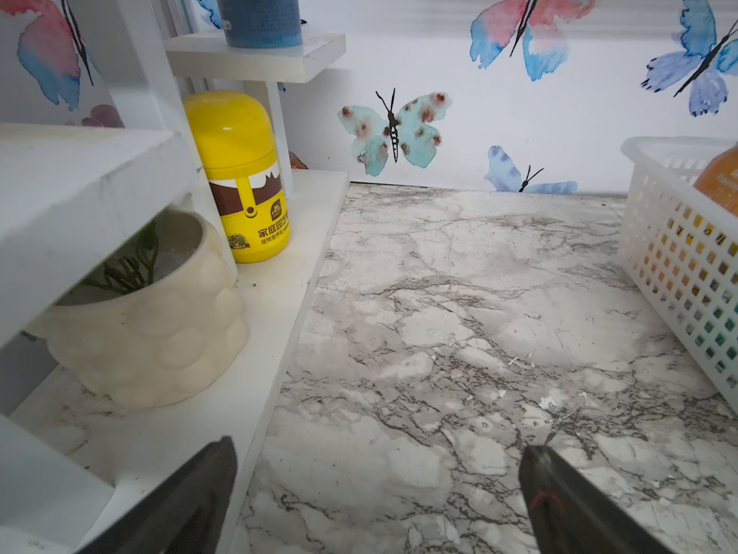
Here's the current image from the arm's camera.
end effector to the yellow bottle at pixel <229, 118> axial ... 18.7 centimetres
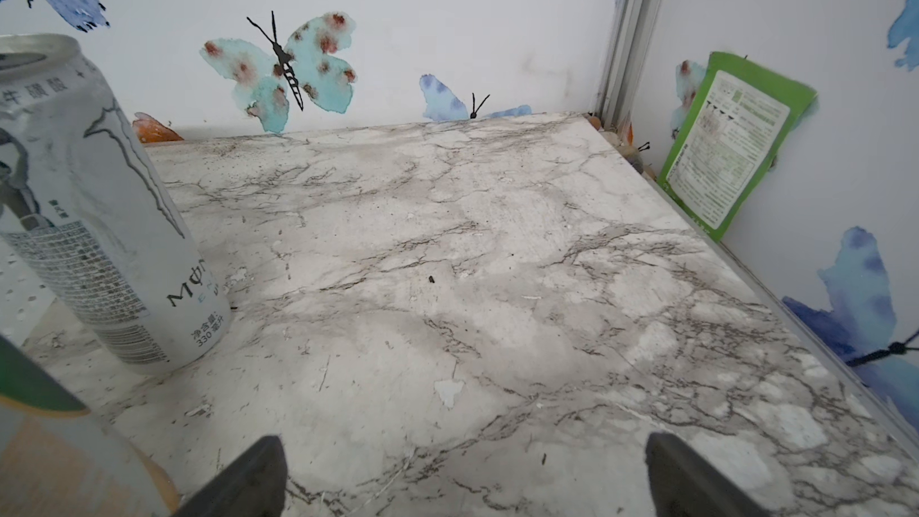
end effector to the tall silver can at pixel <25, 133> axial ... 6.4 centimetres
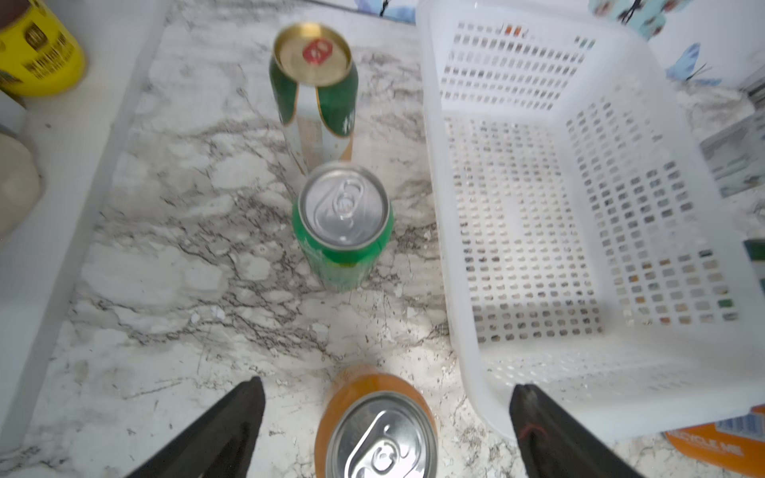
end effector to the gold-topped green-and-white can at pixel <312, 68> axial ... 15.7 centimetres
